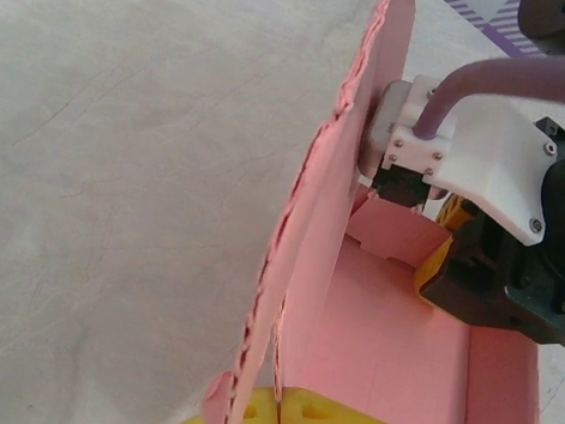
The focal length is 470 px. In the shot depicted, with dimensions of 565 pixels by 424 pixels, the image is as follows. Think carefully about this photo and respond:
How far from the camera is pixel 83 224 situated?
0.716 feet

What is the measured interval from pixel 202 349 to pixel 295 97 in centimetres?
19.6

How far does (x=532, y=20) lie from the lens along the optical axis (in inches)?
5.16

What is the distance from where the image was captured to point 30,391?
0.564 feet

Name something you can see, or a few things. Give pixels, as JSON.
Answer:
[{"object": "standing pink wall", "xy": [319, 226]}]

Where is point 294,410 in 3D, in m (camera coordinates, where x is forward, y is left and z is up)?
(0.078, -0.002, -0.034)

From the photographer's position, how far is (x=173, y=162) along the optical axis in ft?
0.853

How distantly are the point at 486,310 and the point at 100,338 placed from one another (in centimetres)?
17.5

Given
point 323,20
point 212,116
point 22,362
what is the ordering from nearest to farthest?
point 22,362 < point 212,116 < point 323,20

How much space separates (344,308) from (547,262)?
100 millimetres

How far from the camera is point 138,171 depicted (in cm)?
24.7

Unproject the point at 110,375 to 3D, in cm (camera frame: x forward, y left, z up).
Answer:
(18.7, 7.0, -6.7)

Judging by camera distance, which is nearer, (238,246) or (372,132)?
(372,132)

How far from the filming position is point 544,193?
0.187 m

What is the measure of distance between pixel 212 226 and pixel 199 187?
1.00 inches

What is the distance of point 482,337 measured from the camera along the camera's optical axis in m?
0.258

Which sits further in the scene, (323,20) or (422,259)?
(323,20)

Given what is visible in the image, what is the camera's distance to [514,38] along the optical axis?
0.583 m
